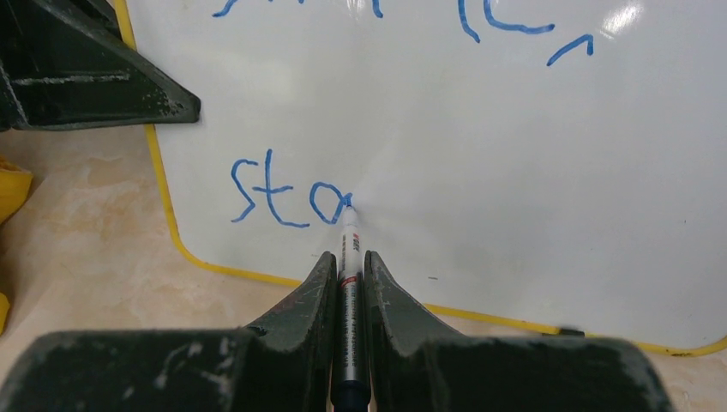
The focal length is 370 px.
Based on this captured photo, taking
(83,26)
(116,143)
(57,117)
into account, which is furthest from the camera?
(116,143)

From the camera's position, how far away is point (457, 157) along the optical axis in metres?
0.191

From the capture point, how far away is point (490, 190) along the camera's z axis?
196mm

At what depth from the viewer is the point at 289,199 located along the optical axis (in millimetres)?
222

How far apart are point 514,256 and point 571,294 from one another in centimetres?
4.4

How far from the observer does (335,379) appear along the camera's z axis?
8.8 centimetres

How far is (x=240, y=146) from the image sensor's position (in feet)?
0.687

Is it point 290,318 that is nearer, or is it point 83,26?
point 290,318

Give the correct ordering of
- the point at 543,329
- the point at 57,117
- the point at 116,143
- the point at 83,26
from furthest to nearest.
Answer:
the point at 116,143 > the point at 543,329 > the point at 57,117 > the point at 83,26

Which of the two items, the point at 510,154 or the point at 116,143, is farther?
the point at 116,143

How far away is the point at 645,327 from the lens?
222mm

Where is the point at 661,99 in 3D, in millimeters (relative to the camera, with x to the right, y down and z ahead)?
(131, -48, 161)

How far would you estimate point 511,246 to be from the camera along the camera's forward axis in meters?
0.211

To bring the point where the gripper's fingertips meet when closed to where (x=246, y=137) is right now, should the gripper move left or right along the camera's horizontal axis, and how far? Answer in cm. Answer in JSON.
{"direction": "left", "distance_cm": 6.2}

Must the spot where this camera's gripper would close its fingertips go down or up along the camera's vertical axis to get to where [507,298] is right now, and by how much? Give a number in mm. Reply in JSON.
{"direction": "down", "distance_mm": 35}

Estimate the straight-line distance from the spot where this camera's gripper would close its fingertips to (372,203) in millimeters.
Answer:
69

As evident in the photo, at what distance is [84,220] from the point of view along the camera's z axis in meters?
0.294

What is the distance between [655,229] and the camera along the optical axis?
0.191m

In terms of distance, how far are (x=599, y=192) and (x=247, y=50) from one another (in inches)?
7.49

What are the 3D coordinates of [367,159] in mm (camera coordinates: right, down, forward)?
(2, -27, 200)

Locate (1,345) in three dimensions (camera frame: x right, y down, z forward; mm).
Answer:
(-255, 96, 258)

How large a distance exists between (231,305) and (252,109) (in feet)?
0.482

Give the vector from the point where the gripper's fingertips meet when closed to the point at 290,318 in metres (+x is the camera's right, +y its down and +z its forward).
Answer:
(-0.012, 0.004, -0.067)

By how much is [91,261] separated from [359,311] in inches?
10.69

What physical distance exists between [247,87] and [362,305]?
0.135 metres

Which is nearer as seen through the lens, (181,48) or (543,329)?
(181,48)

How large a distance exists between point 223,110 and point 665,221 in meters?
0.239
